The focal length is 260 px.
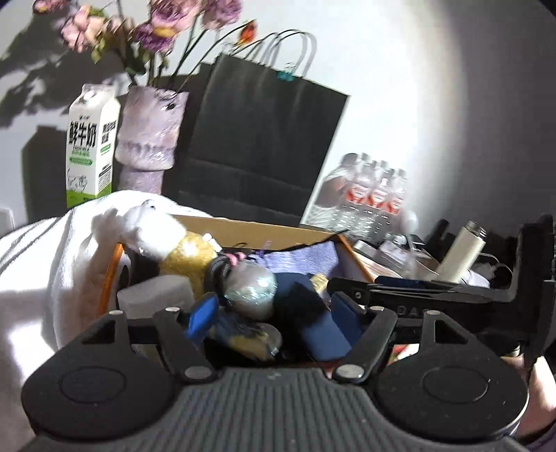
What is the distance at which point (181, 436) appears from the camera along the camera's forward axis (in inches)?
1.44

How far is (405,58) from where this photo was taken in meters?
0.470

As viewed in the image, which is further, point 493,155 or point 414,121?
point 493,155

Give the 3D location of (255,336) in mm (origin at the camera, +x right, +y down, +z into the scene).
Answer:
(-21, 102, 240)

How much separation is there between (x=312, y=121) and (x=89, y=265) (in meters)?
0.409

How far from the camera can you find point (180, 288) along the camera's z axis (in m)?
0.203

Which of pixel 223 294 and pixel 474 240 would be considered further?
pixel 474 240

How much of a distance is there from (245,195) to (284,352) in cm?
30.8

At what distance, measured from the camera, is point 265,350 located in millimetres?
232

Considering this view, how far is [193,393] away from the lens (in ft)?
0.163

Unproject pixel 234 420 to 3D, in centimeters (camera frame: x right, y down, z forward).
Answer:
(-0.9, 3.9, 4.3)

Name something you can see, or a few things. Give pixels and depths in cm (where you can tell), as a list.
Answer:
- dark blue case (313,313): 27.1 cm
- coiled black cable (217,275)
- black paper bag (264,139): 43.7 cm
- white flask (466,254): 46.1 cm
- purple woven cloth (299,259): 37.7 cm
- clear round ball (250,289)

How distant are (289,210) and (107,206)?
1.080 feet

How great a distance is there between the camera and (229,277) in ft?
0.876

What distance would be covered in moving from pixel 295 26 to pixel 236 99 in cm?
22.7

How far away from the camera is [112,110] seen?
329mm

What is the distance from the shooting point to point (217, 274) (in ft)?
0.883

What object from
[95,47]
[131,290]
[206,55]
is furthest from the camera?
[206,55]
